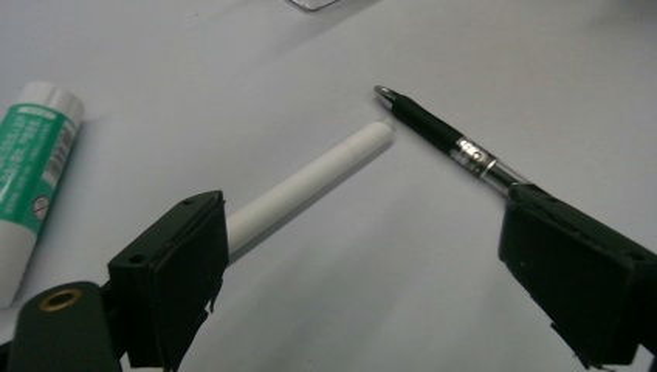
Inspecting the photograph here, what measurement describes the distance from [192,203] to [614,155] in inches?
7.79

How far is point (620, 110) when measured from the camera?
0.610 feet

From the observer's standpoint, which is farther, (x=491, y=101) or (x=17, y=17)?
(x=17, y=17)

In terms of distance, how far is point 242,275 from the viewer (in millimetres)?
132

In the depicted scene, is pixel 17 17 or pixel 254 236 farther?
pixel 17 17

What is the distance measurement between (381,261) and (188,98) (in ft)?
0.44

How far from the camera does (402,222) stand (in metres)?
0.15

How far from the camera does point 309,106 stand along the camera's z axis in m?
0.18

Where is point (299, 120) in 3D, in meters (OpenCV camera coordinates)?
(-0.015, -0.035, 0.178)

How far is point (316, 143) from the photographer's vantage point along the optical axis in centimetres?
16.9

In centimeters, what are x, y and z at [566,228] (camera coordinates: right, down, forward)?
(5.0, 0.9, 7.1)

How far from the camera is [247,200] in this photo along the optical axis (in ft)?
0.49

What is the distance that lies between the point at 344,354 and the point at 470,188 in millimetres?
92

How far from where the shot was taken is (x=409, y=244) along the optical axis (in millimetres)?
140

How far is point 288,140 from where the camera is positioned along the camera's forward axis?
0.557ft

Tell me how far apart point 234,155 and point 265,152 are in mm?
15

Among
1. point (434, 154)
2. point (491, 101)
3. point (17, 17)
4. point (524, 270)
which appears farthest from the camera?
point (17, 17)
